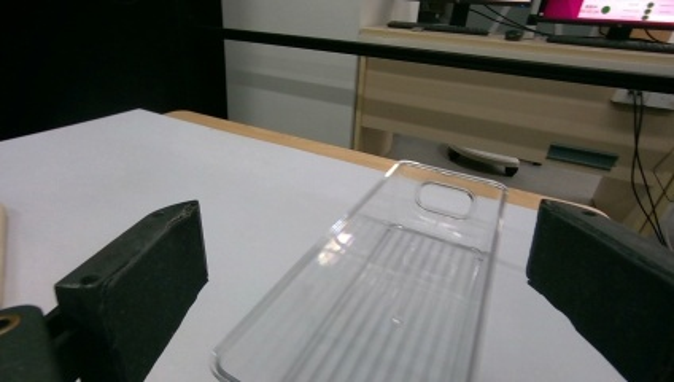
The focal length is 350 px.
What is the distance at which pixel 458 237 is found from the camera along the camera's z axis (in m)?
0.321

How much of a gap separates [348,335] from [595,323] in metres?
0.186

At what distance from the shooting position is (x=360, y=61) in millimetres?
1495

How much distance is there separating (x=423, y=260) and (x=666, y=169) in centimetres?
135.5

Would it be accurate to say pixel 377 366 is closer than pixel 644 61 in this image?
Yes

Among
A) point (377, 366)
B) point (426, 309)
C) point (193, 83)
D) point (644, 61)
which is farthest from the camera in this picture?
point (193, 83)

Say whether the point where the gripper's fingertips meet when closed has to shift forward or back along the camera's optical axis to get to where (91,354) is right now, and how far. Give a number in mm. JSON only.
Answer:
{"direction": "back", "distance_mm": 54}

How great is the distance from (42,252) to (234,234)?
16.1cm

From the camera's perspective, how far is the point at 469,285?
0.287 m

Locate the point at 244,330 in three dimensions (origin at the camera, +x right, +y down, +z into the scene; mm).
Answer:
(-42, 64, 158)

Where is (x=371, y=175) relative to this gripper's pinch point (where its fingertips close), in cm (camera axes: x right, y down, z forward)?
(3.9, -2.6, 35.8)

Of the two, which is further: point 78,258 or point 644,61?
point 644,61

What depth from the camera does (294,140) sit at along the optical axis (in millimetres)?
632

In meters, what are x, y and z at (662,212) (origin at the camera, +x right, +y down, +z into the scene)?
(1.163, 0.080, 1.223)

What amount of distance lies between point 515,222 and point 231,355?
1.123 ft

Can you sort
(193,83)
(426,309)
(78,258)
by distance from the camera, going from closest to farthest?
(426,309) < (78,258) < (193,83)

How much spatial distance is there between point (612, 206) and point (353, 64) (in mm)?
1302

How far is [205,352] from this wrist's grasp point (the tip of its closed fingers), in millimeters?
173

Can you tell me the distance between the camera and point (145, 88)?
1.515 m

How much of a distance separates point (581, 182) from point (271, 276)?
7.377ft

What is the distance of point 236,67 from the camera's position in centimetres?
178.7

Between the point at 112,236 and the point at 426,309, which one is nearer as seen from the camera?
the point at 426,309

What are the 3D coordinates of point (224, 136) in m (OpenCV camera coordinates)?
(-0.185, -0.090, 0.574)

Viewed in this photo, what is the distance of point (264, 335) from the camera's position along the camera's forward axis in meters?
0.178

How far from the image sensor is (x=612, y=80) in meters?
0.893

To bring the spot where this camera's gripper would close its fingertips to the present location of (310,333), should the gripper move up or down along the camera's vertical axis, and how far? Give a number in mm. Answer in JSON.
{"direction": "down", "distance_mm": 91}

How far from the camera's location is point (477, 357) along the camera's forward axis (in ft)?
0.484
